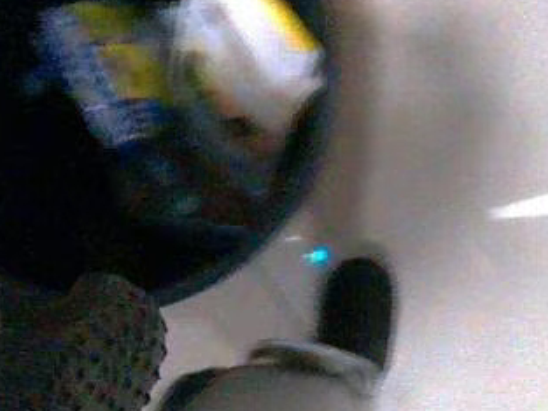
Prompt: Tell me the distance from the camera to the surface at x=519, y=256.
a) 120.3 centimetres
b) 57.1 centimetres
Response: b)

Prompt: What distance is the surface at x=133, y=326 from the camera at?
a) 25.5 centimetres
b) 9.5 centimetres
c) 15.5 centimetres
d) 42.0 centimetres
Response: b)

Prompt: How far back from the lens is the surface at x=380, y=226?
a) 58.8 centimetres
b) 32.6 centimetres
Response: a)

